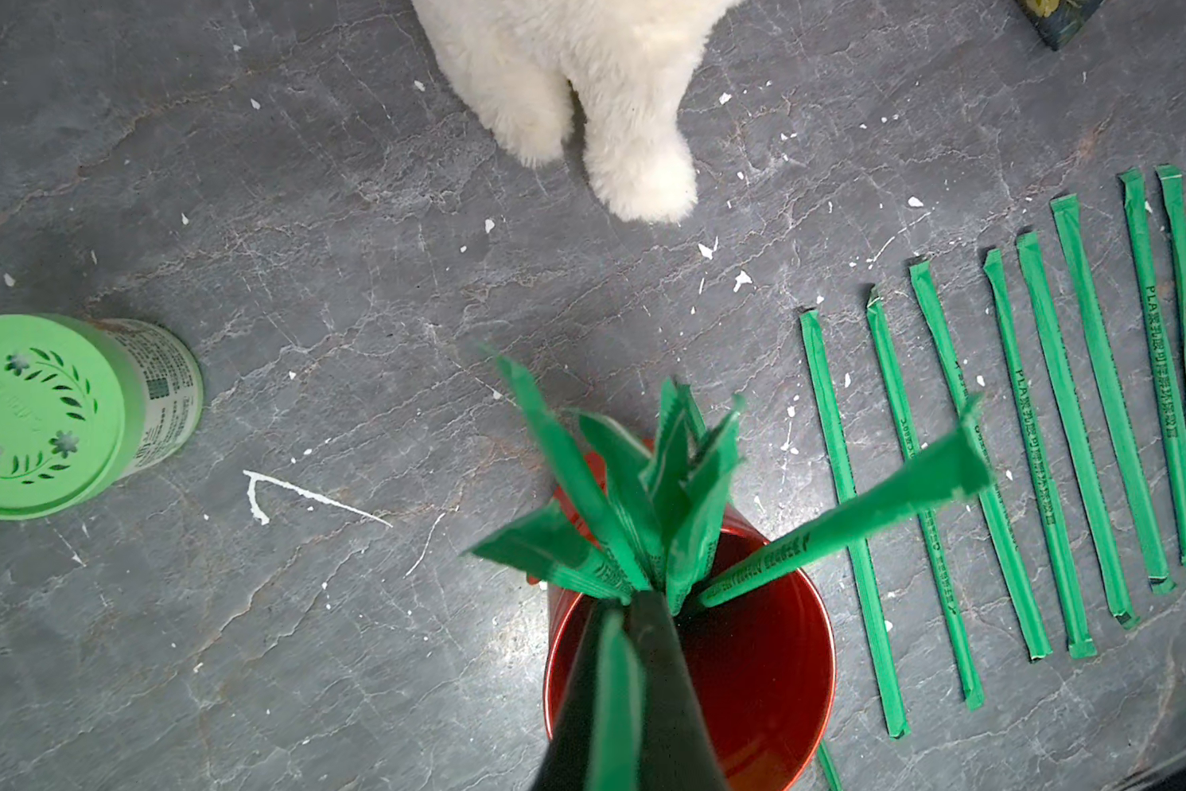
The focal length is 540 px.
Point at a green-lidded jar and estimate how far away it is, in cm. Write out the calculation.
Position in the image: (48, 404)
Opposite edges: (51, 315), (51, 512)
Size in pixels = 512 - 315 = 197 px
True size ≈ 6.5 cm
Distance = focal length × true size / size in pixels = 540 × 6.5 / 197 = 17.8 cm
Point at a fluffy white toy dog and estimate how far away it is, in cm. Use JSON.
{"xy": [558, 3], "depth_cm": 17.5}
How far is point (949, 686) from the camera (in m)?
0.31
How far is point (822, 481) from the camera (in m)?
0.29
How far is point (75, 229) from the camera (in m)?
0.23
